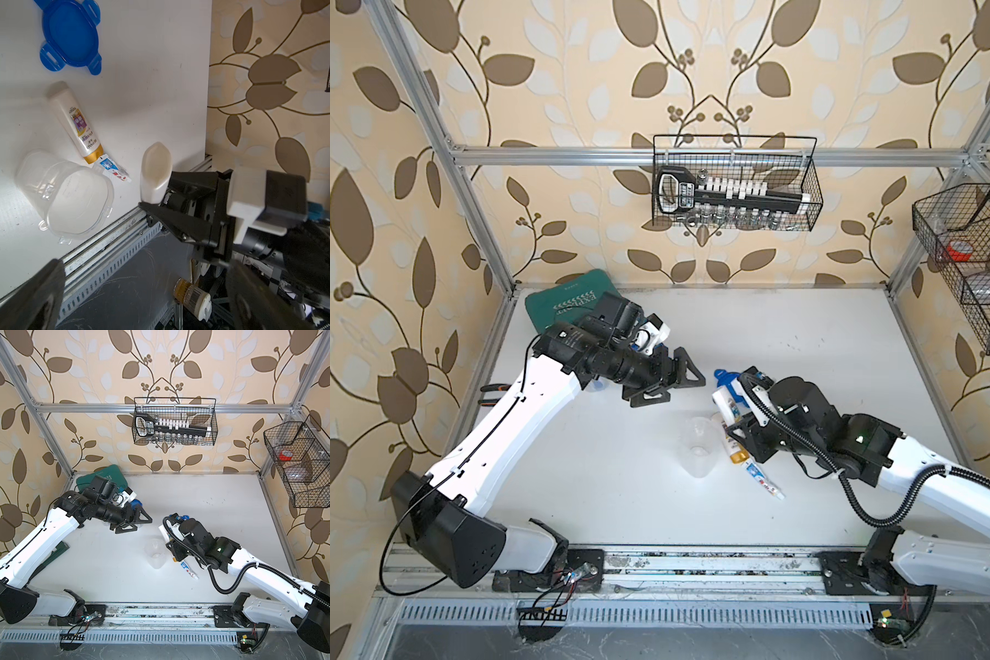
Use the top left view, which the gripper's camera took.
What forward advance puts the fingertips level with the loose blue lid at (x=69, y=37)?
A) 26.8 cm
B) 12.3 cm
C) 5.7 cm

A

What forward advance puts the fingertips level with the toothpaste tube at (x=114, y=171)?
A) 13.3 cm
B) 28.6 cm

B

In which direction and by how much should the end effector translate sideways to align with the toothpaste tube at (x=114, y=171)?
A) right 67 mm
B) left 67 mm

B

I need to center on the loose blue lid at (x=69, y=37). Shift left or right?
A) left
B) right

A

